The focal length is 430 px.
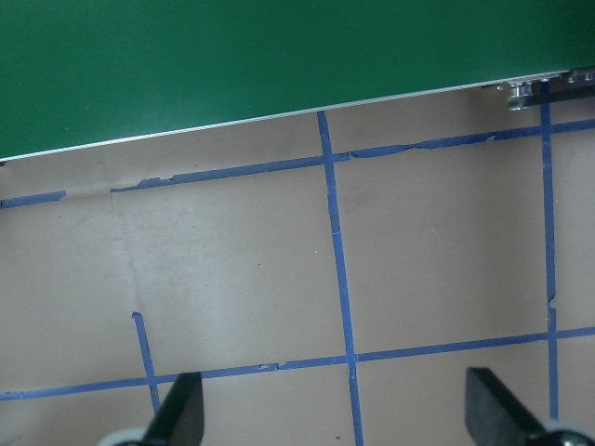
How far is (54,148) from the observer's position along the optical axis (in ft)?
1.339

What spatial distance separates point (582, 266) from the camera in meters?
0.492

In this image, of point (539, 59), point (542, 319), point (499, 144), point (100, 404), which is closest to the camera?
point (539, 59)

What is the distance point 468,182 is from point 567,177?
0.109 m

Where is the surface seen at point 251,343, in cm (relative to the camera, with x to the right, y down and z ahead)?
(-5.7, 14.4, 51.8)

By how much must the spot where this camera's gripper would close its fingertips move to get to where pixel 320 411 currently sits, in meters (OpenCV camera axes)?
(0.014, 0.174, 0.371)

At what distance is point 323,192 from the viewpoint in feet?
1.589

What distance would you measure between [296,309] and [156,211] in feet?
0.646

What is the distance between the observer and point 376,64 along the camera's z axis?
0.390 m

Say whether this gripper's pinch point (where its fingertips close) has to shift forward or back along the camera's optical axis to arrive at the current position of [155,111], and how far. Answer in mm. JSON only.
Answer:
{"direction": "forward", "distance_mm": 241}

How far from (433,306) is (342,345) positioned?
0.382 ft

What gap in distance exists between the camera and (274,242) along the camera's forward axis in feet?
1.627

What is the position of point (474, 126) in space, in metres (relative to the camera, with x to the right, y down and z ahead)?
(0.189, -0.104, 0.468)

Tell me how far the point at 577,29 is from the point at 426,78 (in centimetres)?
13.9

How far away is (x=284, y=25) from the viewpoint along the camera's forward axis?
0.388m

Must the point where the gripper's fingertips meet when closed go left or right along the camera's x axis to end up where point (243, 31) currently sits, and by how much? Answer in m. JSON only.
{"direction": "left", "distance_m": 0.063}

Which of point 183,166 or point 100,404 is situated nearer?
point 183,166

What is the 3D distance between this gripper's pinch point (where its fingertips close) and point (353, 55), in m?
0.313

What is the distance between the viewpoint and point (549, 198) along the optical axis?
47.9cm

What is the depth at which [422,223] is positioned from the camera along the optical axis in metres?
0.488

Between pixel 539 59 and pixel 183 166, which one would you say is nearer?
pixel 539 59

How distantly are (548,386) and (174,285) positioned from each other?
46.3 centimetres

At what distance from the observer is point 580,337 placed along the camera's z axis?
19.95 inches

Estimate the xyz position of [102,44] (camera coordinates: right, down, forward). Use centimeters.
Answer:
(-18.0, -16.4, 39.4)

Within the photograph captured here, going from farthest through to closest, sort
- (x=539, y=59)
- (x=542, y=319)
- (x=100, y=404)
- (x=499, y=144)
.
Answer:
(x=100, y=404) > (x=542, y=319) > (x=499, y=144) > (x=539, y=59)

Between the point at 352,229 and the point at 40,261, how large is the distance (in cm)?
36.7

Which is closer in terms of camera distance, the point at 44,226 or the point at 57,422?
the point at 44,226
